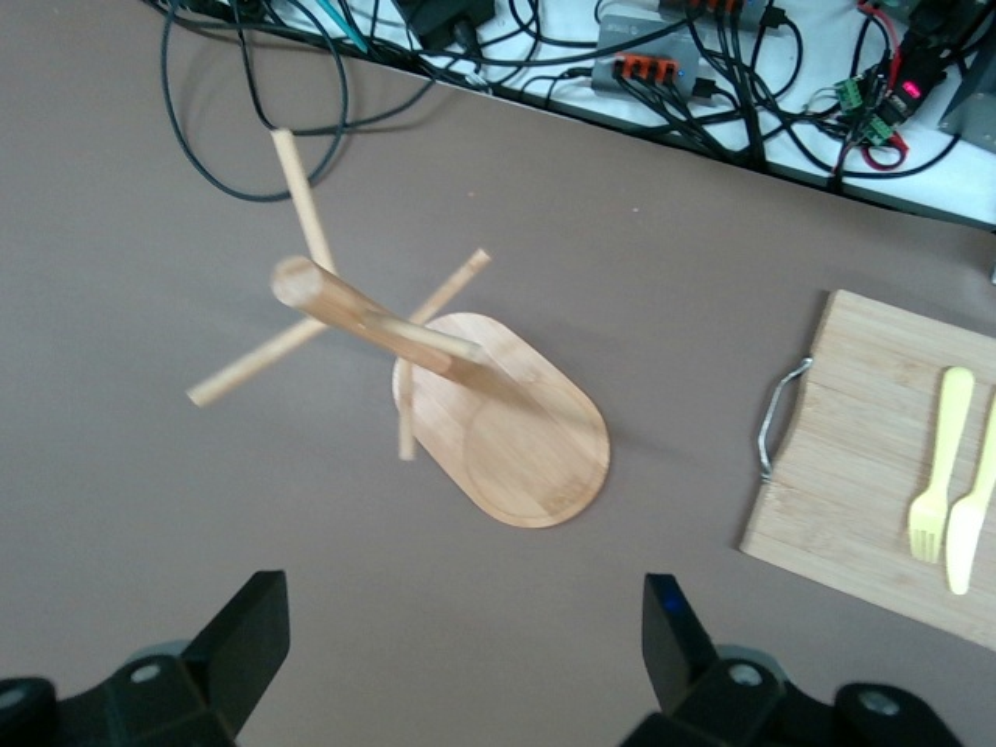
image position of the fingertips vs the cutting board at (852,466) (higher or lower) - Lower.
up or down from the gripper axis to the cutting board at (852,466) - Down.
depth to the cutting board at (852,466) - 0.494 m.
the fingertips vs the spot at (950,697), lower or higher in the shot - Higher.
